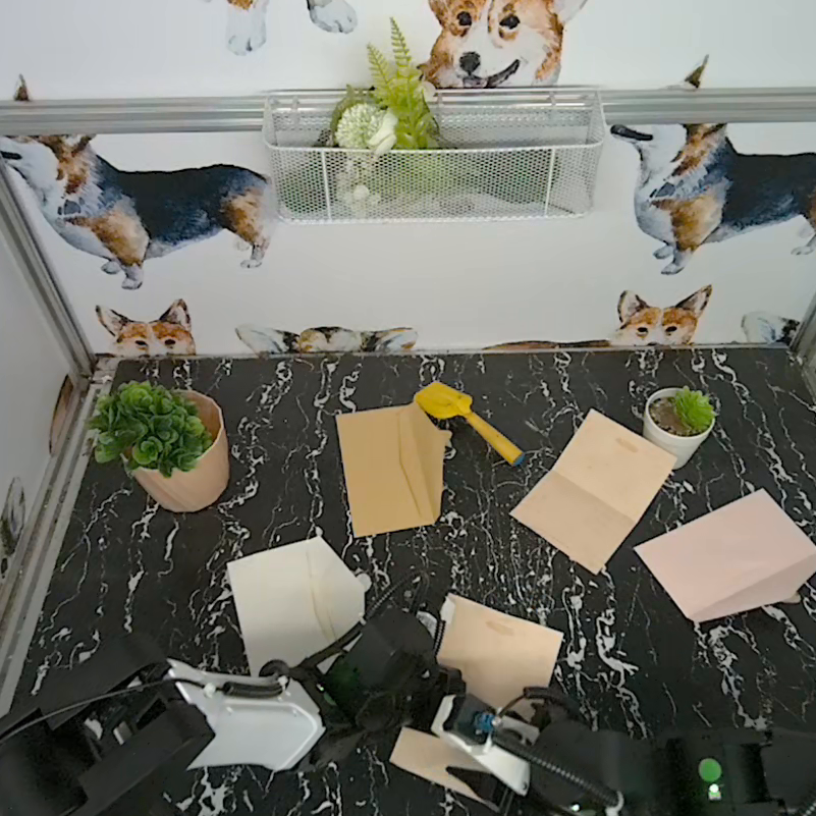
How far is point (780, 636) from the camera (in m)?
0.932
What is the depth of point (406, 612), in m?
0.802
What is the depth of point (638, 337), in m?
1.274
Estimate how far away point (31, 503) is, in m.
1.114
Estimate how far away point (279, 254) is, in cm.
112.8
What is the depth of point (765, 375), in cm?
122.0
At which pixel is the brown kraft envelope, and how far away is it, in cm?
(394, 457), 110.5 cm
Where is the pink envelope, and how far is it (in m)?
(749, 554), 1.012 m
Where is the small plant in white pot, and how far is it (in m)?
(682, 418), 1.027 m
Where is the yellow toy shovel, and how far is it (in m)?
(445, 402), 1.151 m
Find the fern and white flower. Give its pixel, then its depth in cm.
(380, 118), 83.4 cm
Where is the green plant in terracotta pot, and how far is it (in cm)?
(176, 442), 92.9 cm
